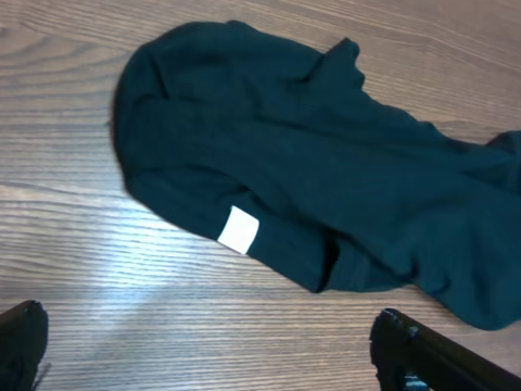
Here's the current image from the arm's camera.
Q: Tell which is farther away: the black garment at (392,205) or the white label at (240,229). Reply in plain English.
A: Given the black garment at (392,205) and the white label at (240,229), the farther one from the lens is the black garment.
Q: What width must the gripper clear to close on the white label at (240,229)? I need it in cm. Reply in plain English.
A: The width of the white label at (240,229) is 2.7 centimeters.
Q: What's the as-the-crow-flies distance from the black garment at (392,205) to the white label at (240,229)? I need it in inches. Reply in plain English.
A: The Euclidean distance from the black garment at (392,205) to the white label at (240,229) measures 6.5 inches.
